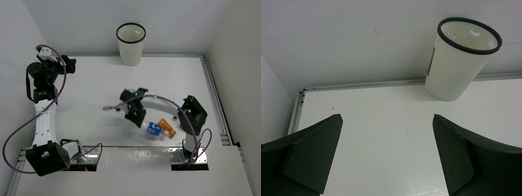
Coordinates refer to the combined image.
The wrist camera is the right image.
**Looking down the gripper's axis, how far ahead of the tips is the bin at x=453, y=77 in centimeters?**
~30.9 cm.

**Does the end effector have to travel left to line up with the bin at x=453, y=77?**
No.

